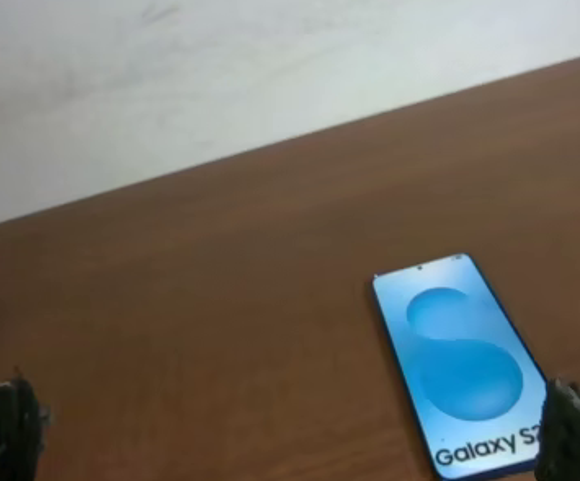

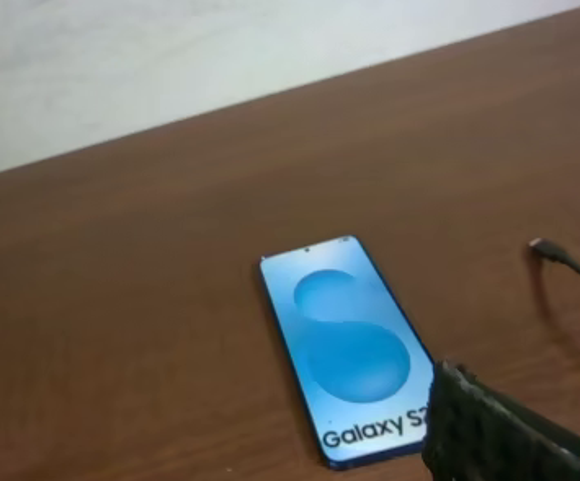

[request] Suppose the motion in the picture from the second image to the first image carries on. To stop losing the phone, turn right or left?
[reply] right
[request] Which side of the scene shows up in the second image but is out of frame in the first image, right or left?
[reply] right
